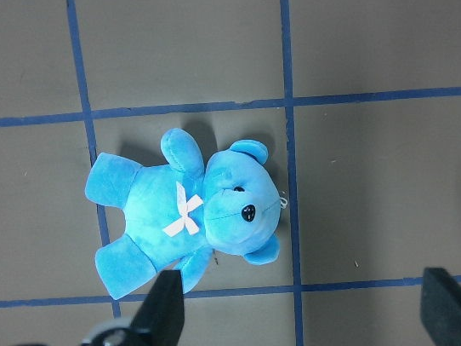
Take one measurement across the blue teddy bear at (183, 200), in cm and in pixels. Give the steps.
Actual span ≈ 17.0 cm
Endpoints: (172, 129), (196, 284)
Apparent span = √((196 − 172)² + (284 − 129)²) = 157 px
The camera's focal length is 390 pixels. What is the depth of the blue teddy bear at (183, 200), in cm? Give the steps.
Distance = focal length × actual span / apparent span = 390 × 17.0 / 157 = 42.2 cm
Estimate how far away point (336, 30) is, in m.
0.452
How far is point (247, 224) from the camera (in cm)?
40.6
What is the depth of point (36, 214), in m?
0.481
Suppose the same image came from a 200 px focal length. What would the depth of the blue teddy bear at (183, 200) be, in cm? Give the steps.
Distance = focal length × actual span / apparent span = 200 × 17.0 / 157 = 21.7 cm
